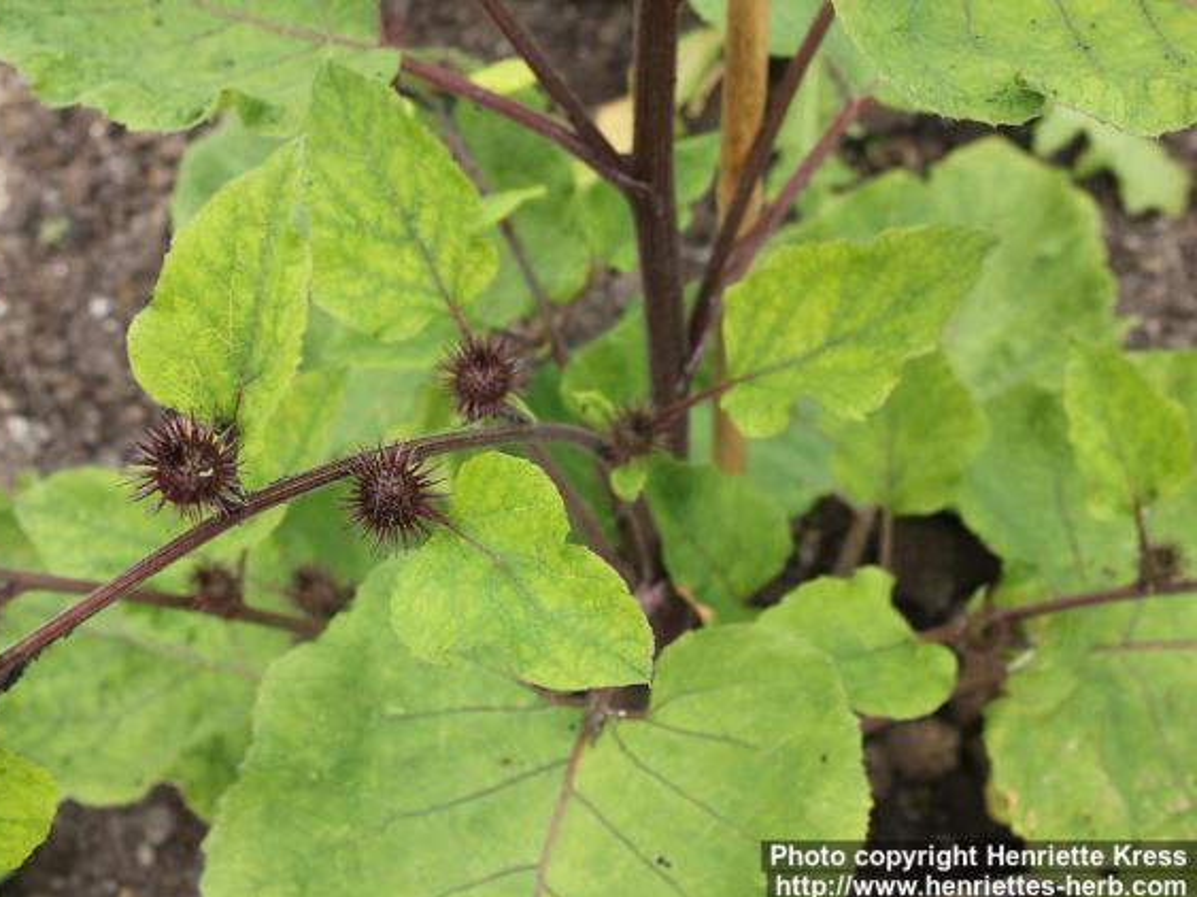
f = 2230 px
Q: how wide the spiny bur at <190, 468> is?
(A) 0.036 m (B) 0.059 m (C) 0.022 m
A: C
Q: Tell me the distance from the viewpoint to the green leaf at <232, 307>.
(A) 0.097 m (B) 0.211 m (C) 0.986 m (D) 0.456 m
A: D
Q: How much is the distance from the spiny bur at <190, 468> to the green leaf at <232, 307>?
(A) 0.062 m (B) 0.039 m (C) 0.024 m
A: B
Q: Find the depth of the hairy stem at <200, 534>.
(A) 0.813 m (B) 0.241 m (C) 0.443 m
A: C
